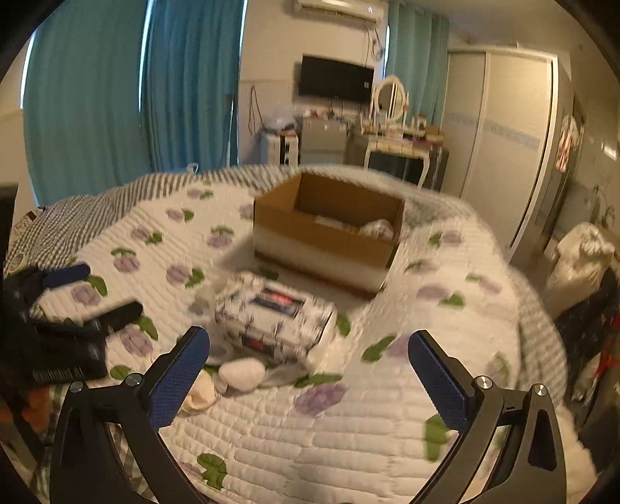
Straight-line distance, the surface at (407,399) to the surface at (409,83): 2.83 m.
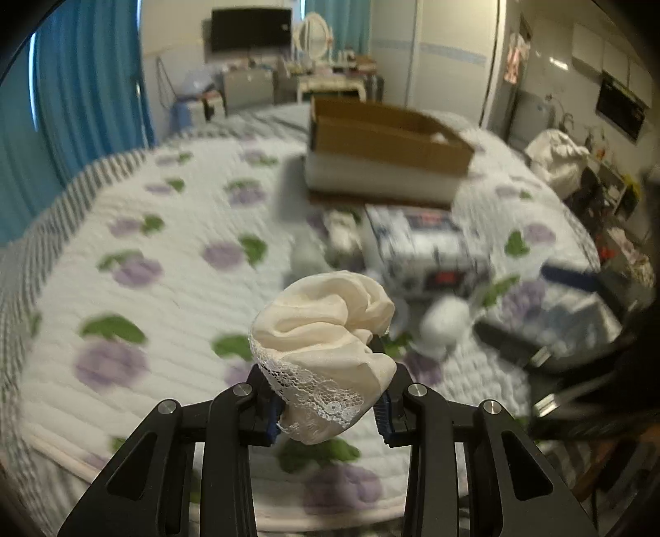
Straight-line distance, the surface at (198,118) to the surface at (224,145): 1.40 m.
